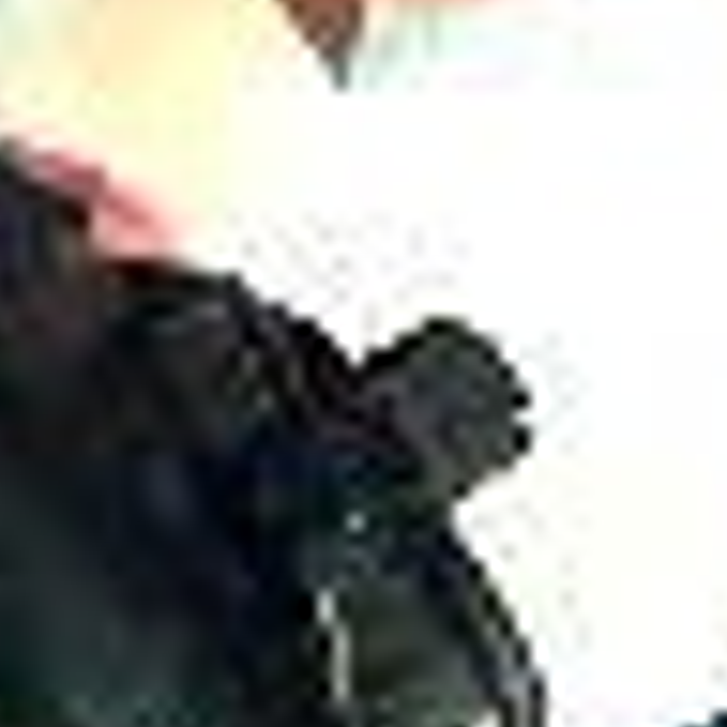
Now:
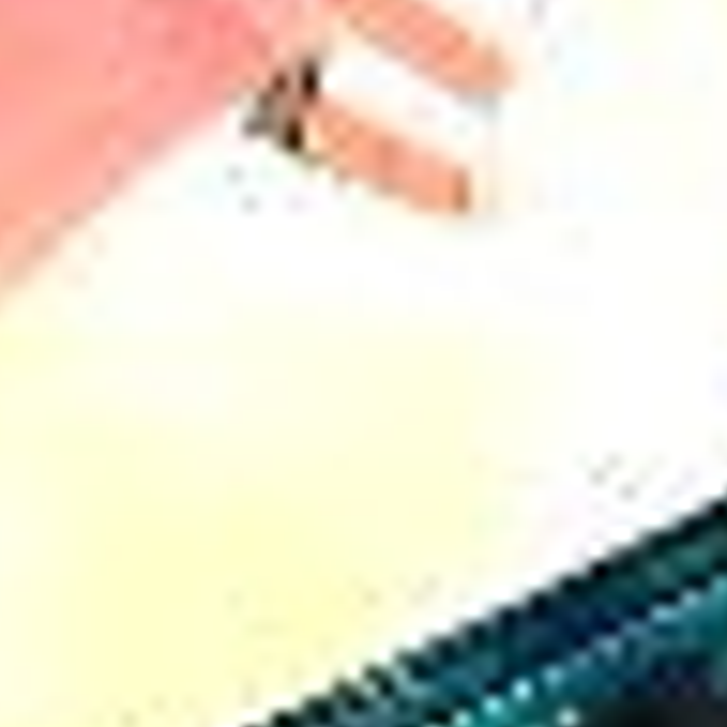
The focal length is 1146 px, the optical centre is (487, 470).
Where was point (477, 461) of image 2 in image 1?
[637, 640]
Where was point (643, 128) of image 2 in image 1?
out of view
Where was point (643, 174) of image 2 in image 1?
out of view
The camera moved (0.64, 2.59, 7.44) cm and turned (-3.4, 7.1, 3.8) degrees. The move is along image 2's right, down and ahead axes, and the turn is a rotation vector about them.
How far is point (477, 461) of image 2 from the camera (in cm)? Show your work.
Match in image 1: (637, 640)
Lens distortion: small
Corrected for the turn = (637, 640) rotated by (3.4, -7.1, -3.8) degrees = (502, 564)
Disparity in y = 564 - 461 = 103 px
Pixels from centre = 564 - 470 = 94 px
Depth = (focal length * move down - pixels from centre * move ahead) / disparity = (1146 * 2.59 - 94 * 7.44) / 103 = (2968.14 - 699.36) / 103 = 2268.78 / 103 = 22.0 cm
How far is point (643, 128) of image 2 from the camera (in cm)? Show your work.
Match in image 1: out of view, so can't triangulate
Estimated depth: about 21.0 cm
